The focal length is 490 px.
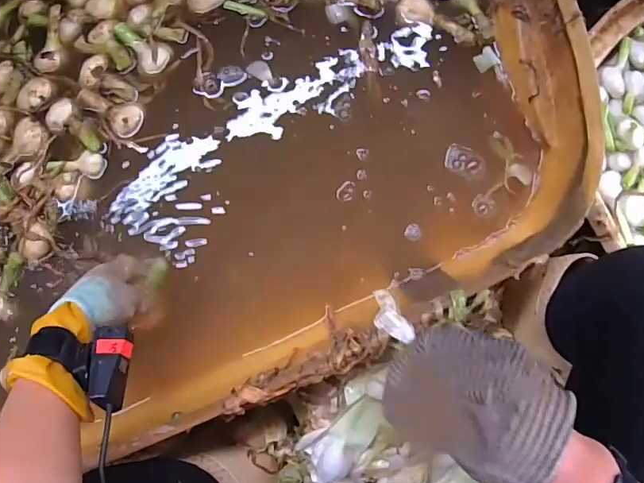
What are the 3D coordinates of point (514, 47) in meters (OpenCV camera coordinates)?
(0.224, -0.234, 0.517)

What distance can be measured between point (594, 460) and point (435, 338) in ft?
0.415

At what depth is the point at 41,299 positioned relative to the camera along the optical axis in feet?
1.740

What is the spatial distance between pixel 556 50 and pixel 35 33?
0.652 metres

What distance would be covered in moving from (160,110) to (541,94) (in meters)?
0.441

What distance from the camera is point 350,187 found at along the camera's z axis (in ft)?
1.770

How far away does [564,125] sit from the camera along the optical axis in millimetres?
500

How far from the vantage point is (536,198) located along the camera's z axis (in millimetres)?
534

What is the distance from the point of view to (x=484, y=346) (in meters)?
0.263

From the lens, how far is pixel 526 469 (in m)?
0.227

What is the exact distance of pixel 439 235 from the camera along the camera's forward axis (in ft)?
1.770

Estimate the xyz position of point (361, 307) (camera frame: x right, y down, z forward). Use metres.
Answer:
(0.043, 0.071, 0.520)

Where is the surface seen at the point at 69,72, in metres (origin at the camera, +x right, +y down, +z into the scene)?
(-0.324, -0.228, 0.549)

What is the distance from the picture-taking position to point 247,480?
0.532m

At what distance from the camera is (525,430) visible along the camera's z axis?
0.228 m
